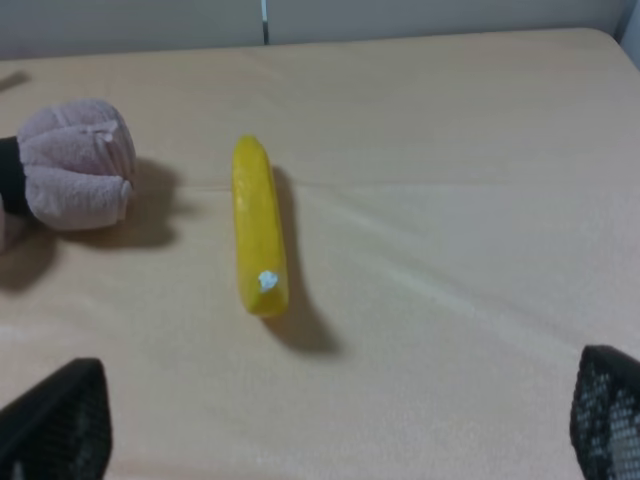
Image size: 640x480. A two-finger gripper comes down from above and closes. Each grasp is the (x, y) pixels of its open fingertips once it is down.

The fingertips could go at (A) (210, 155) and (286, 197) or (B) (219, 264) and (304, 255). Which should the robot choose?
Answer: B

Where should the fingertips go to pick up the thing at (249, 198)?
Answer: [[223, 243], [295, 234]]

